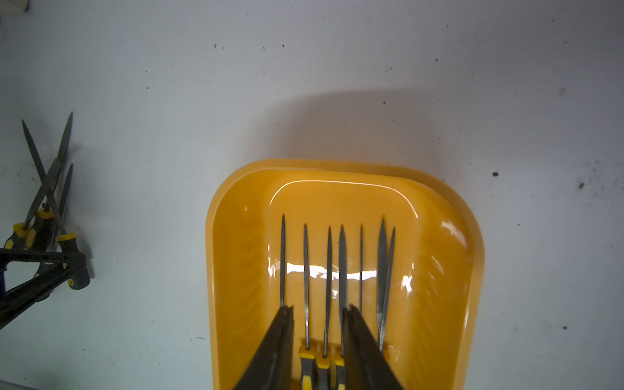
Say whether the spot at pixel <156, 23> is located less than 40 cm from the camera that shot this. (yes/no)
Yes.

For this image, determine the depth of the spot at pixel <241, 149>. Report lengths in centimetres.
About 20.0 cm.

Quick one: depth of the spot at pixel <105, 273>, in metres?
About 0.254 m.

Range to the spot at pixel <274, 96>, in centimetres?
About 18.7 cm.

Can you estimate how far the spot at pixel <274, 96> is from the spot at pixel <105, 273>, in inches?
About 10.8 in.

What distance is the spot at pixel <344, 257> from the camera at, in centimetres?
About 19.5 cm.

